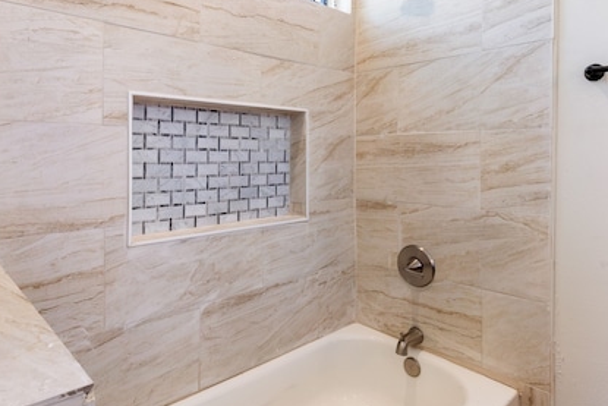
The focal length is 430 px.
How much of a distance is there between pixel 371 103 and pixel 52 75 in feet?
4.00

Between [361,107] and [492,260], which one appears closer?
[492,260]

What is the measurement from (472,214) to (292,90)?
82cm

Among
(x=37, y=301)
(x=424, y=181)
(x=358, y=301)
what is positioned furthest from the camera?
(x=358, y=301)

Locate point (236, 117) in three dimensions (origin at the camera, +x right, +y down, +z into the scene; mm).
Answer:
(-257, -326, 1585)

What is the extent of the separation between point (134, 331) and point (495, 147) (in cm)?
133

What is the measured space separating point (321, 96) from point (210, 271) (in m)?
0.83

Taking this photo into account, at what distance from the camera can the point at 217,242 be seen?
1.48 metres

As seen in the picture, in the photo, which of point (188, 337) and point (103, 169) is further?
point (188, 337)

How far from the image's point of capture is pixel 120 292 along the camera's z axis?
49.6 inches

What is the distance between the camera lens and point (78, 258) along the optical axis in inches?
46.0

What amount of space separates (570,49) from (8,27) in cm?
160

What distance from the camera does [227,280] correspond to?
4.97ft

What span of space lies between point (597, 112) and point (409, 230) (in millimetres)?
763

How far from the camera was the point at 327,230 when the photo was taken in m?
1.84

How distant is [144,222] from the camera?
4.50 feet

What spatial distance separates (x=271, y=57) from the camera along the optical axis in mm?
1547

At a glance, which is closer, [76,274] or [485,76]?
[76,274]

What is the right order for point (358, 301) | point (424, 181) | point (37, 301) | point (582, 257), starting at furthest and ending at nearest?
point (358, 301) → point (424, 181) → point (582, 257) → point (37, 301)

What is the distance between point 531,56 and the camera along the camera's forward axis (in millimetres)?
1390

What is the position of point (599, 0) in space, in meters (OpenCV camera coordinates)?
(0.89, -0.61, 1.26)

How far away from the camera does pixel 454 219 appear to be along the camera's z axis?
1635 mm

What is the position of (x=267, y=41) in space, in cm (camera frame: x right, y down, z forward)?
(-14, -60, 152)
